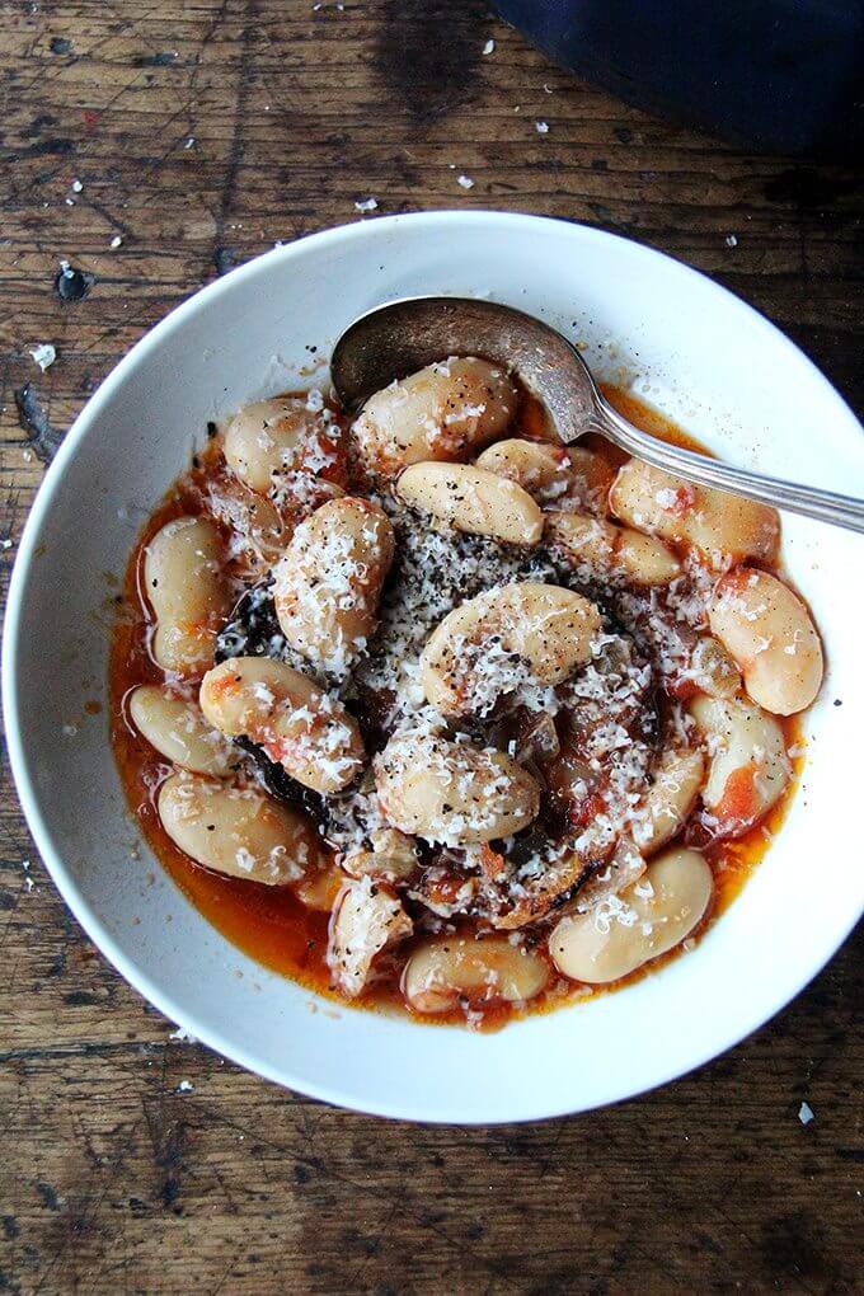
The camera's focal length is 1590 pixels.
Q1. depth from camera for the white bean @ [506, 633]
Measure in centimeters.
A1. ~28.1 centimeters

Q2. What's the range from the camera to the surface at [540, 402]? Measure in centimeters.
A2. ~30.3 centimeters

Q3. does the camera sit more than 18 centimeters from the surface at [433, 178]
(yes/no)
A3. Yes

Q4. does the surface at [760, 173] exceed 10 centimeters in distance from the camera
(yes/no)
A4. Yes

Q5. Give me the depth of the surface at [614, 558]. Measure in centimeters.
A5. ~29.2 centimeters

